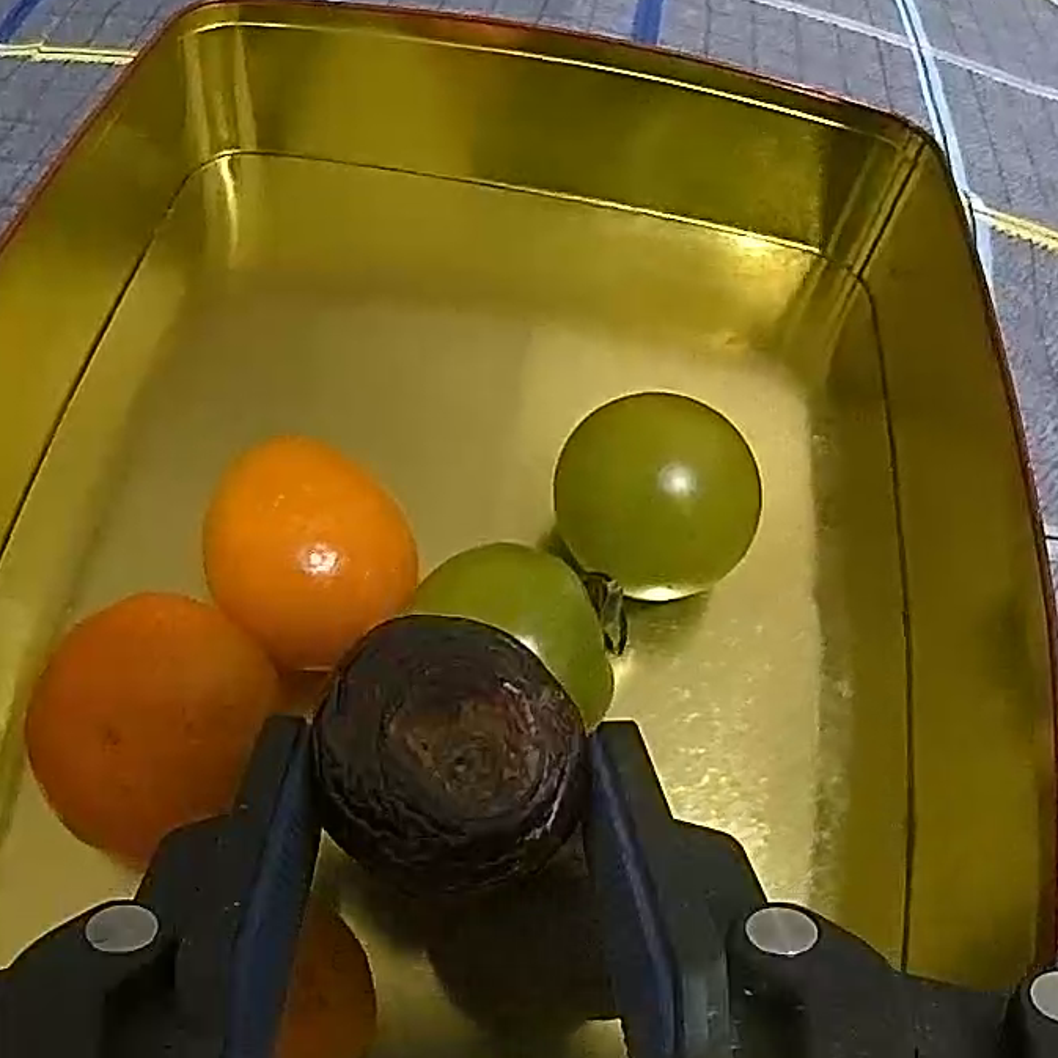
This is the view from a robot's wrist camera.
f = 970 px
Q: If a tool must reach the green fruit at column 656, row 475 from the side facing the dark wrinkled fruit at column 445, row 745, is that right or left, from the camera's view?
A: left
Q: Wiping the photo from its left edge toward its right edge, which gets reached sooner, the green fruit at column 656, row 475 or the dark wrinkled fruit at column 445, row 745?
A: the dark wrinkled fruit
